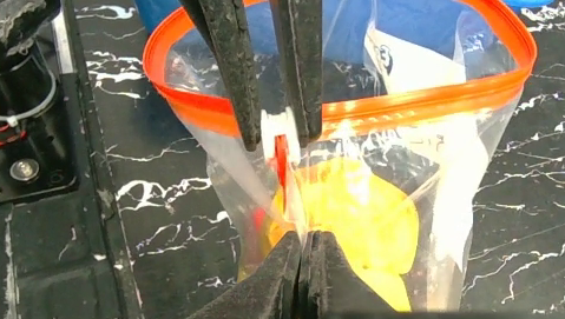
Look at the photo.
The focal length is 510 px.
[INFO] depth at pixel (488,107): 0.16 meters
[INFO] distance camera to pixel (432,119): 0.16 meters
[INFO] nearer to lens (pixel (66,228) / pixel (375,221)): pixel (375,221)
